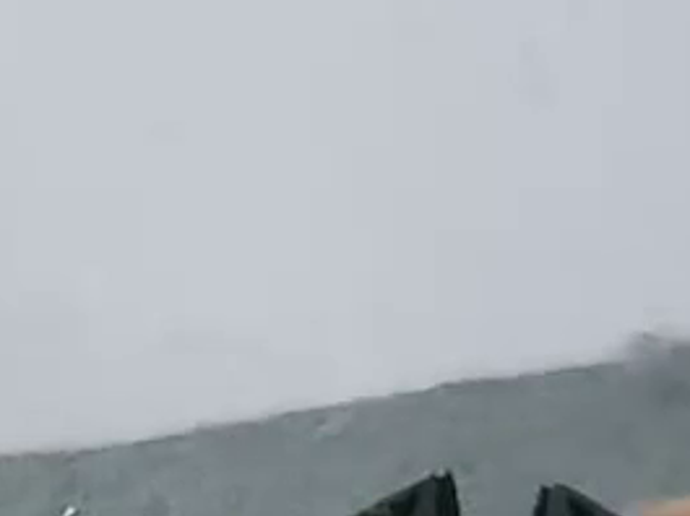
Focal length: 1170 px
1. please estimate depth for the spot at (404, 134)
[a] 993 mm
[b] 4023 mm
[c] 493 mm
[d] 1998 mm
[c] 493 mm
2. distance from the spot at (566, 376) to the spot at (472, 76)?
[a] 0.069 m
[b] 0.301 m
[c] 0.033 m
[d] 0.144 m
[d] 0.144 m
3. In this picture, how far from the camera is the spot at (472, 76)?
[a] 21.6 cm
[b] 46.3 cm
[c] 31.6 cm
[b] 46.3 cm
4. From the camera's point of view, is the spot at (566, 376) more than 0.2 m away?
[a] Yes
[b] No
[a] Yes
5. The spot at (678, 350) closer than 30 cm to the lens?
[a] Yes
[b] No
[b] No
